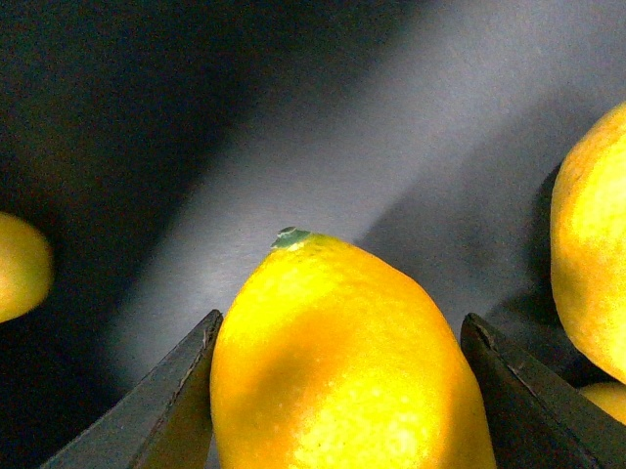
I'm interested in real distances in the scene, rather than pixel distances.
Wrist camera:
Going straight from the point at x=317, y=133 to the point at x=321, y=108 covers 1.0 cm.
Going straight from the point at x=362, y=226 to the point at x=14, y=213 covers 18.2 cm.
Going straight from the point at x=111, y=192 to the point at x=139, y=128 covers 3.5 cm.
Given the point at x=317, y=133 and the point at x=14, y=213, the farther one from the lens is the point at x=14, y=213.
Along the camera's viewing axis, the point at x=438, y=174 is 14.9 cm out.
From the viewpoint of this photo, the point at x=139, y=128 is 18.3 cm away.
